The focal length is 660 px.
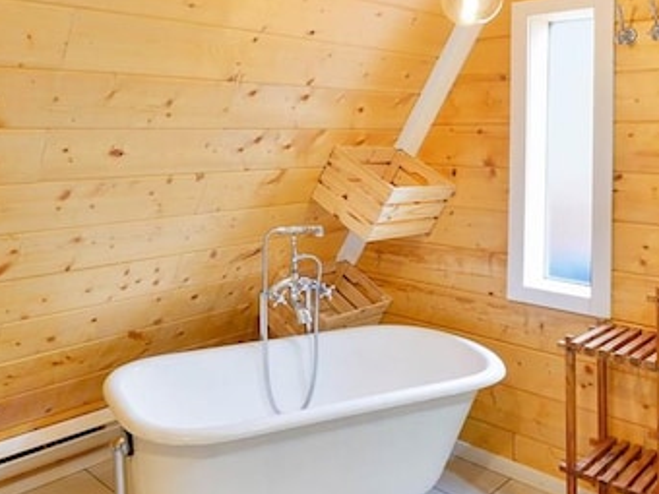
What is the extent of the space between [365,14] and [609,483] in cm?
174

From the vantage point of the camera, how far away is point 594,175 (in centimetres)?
244

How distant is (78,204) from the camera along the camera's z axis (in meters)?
2.06

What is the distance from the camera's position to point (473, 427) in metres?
3.03

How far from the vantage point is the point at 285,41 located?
6.76ft

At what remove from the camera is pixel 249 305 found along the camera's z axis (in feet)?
10.3

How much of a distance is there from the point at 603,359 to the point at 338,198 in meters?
1.12

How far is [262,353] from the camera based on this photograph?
2.64 metres

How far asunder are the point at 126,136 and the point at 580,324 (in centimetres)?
179

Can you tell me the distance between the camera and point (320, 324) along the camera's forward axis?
2836 millimetres

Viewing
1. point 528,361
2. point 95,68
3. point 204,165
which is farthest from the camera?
point 528,361

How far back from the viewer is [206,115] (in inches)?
82.4

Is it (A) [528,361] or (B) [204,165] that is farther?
(A) [528,361]

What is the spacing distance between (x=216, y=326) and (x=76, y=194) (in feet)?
4.05

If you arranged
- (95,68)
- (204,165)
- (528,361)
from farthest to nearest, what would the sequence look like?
(528,361) → (204,165) → (95,68)

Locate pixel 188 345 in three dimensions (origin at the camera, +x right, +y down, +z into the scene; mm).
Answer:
(-651, 446, 3094)

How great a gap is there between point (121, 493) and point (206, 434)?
1.59ft

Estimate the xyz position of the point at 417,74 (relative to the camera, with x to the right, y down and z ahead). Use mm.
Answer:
(358, -707, 2664)

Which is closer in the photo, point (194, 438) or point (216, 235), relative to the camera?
point (194, 438)

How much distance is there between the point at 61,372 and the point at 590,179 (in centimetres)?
217

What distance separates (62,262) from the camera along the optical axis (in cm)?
220

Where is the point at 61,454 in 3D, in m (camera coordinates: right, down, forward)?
(-1.13, 0.86, 2.84)

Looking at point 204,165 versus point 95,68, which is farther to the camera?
point 204,165
